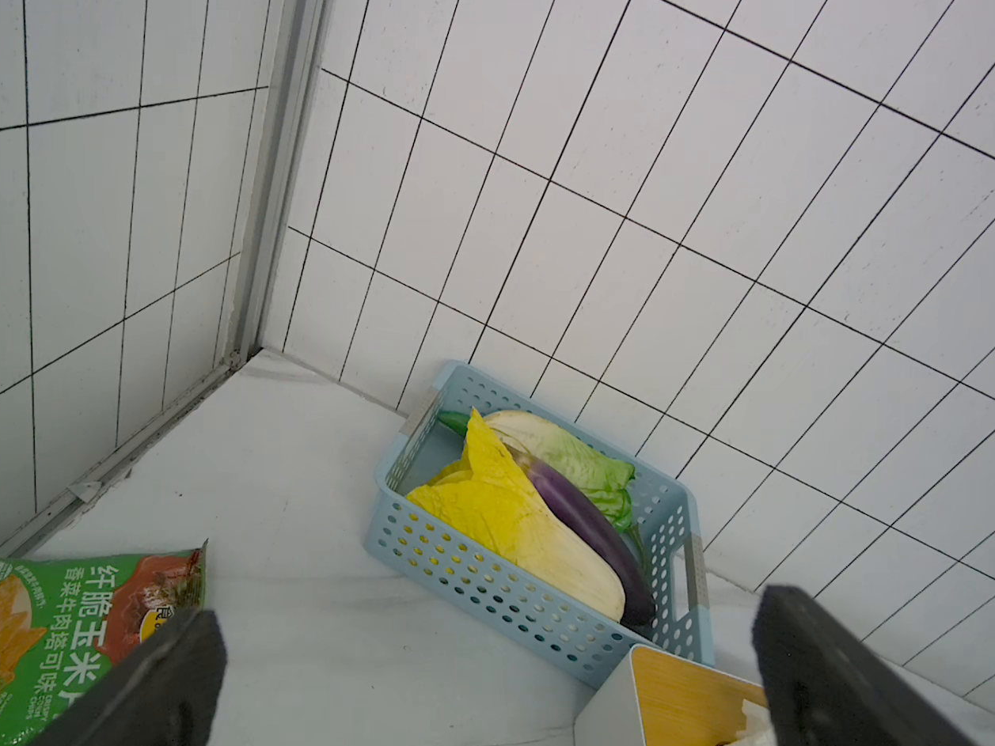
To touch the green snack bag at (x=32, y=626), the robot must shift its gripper 245 millimeters left, 195 millimeters down and 137 millimeters forward.
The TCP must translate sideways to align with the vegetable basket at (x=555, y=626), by 77 millimeters right.
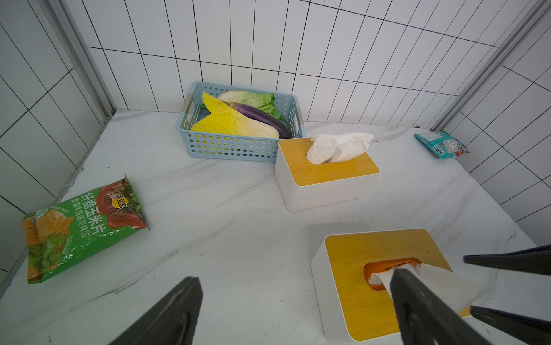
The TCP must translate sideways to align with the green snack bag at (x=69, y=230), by 327 millimeters left.
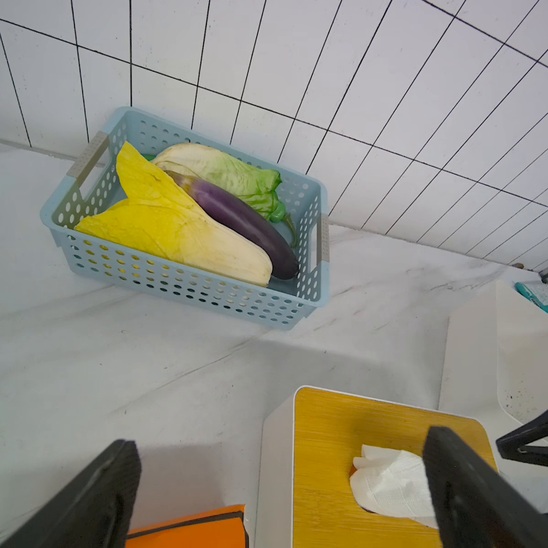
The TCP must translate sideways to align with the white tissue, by 99 millimeters right.
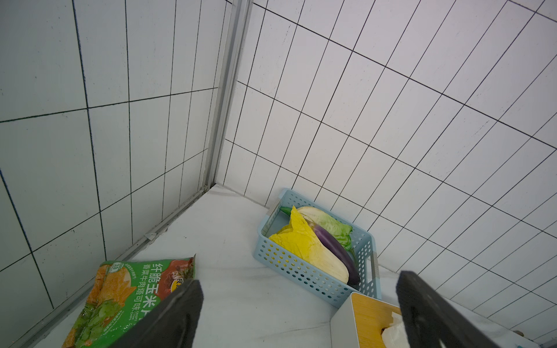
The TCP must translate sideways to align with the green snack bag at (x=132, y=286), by 243 millimeters left.
